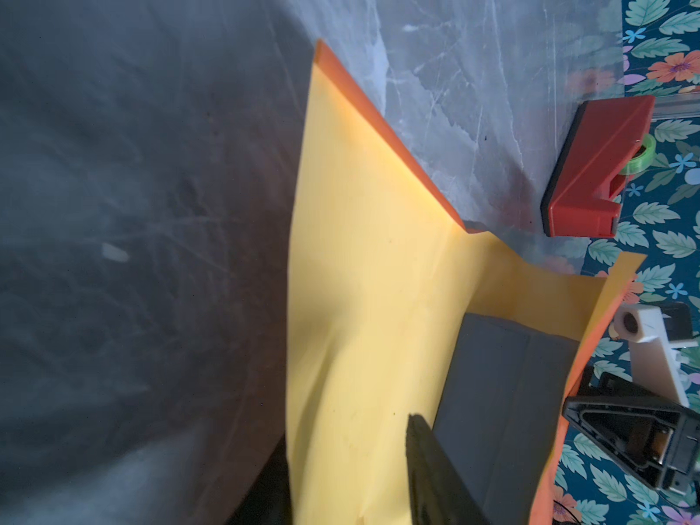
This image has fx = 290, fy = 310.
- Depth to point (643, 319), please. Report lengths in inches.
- About 10.3 inches from the camera.
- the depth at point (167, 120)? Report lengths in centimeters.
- About 7.9 centimeters.
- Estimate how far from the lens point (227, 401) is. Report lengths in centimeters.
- 10.6 centimeters from the camera.
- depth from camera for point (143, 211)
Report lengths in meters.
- Roughly 0.080 meters from the viewpoint.
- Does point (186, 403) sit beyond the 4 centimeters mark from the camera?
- Yes
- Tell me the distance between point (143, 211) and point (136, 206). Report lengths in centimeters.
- roughly 0.2 centimeters
